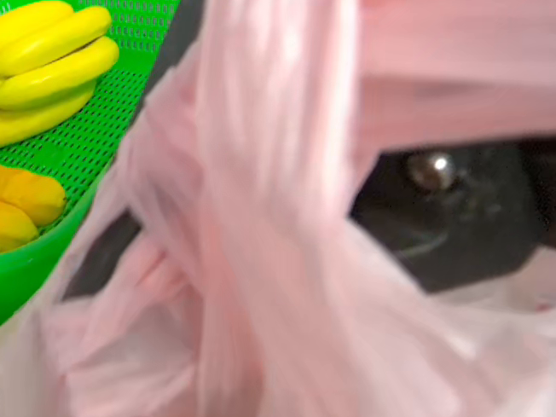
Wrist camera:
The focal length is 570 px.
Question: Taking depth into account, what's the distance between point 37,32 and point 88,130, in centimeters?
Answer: Straight line: 9.1 cm.

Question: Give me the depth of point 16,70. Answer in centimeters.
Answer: Close to 42.1 cm.

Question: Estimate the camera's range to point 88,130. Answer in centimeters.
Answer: About 48.3 cm.

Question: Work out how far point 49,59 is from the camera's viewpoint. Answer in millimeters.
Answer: About 440 mm from the camera.

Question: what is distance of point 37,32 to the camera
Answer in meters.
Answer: I'd estimate 0.436 m.

